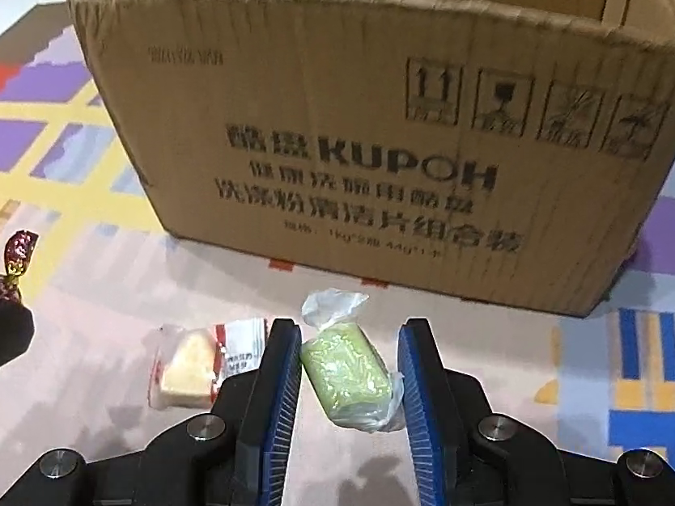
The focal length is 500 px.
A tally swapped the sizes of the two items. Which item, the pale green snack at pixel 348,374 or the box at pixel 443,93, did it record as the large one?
The pale green snack.
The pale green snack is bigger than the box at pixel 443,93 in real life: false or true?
False.
